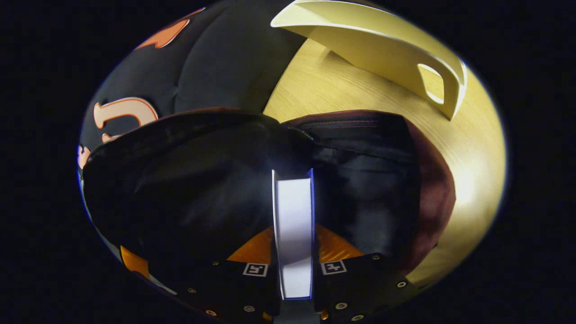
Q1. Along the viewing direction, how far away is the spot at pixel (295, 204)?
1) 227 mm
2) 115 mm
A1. 2)

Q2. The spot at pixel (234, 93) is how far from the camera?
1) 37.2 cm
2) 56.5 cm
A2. 1)

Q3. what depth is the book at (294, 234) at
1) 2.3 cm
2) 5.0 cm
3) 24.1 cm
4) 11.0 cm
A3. 4)

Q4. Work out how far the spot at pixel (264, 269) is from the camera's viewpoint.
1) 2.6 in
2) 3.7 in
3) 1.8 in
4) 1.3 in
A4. 1)

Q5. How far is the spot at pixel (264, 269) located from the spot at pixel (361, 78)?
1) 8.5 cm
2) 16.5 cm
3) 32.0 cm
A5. 3)

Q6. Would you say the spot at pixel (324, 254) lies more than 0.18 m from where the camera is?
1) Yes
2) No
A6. 2)

